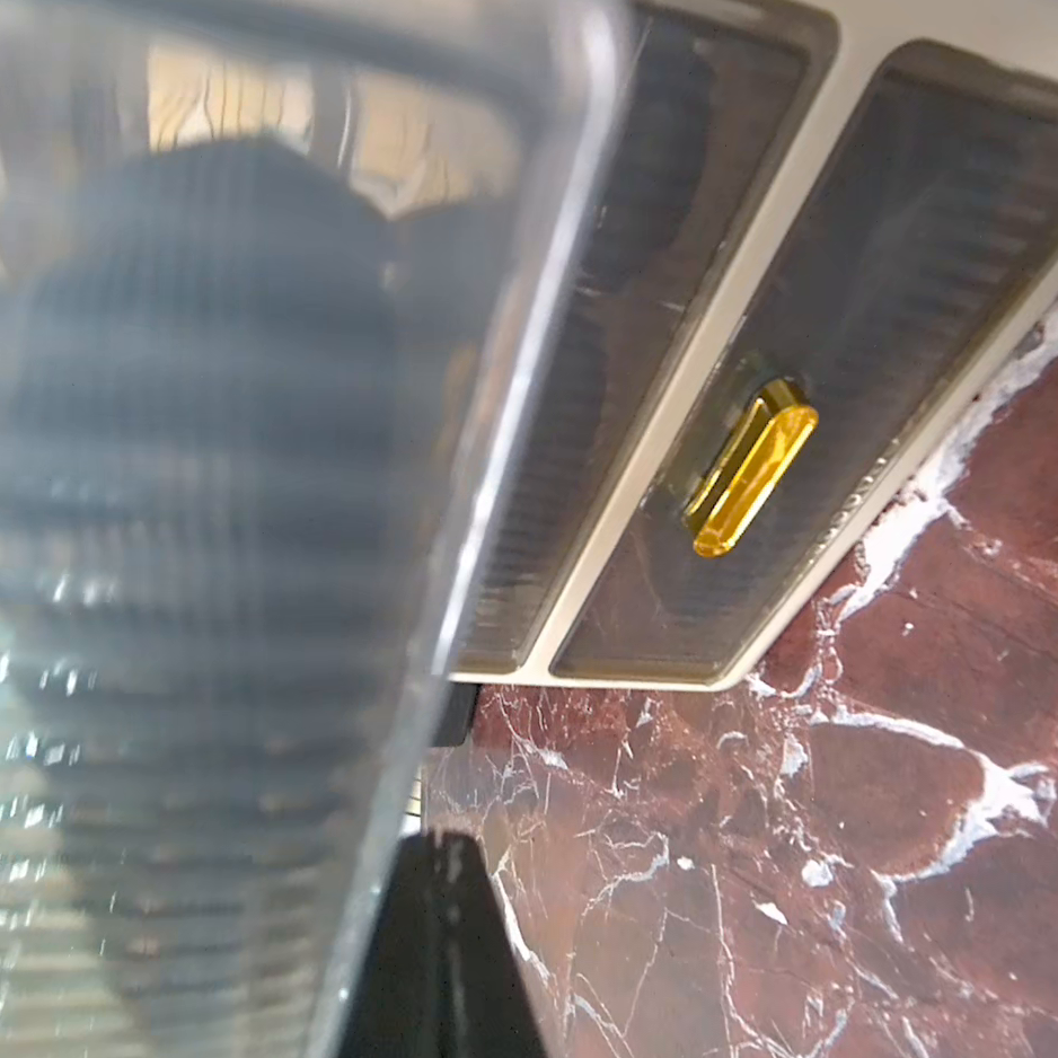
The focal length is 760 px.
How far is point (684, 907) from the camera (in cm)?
30.0
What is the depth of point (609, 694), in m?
0.37
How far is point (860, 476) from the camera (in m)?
0.21
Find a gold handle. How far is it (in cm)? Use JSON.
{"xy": [776, 423], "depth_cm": 18.3}
